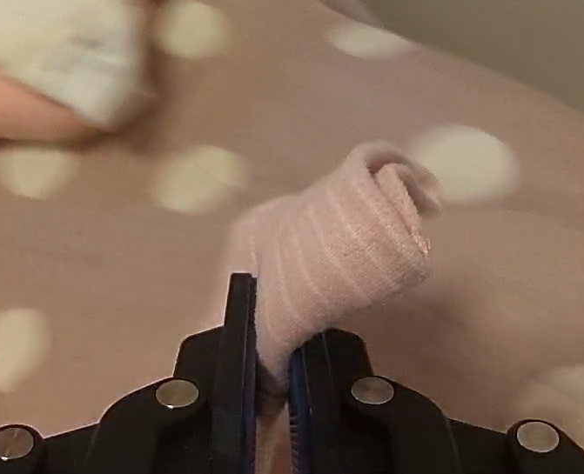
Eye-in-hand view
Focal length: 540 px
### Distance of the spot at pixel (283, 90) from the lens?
About 44.6cm from the camera.

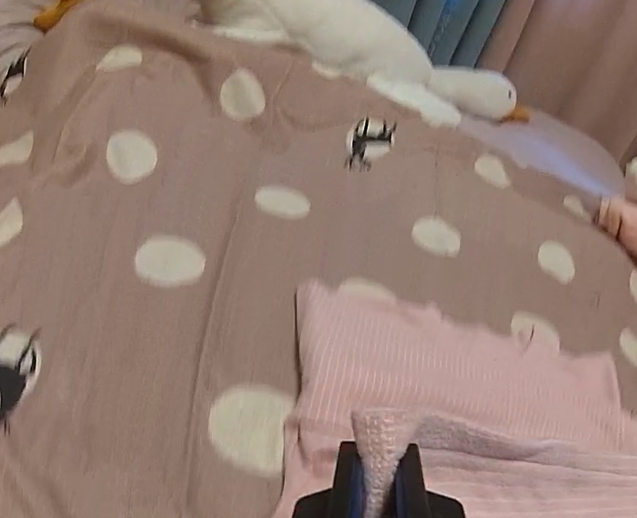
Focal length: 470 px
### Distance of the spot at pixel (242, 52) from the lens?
About 62.5cm from the camera.

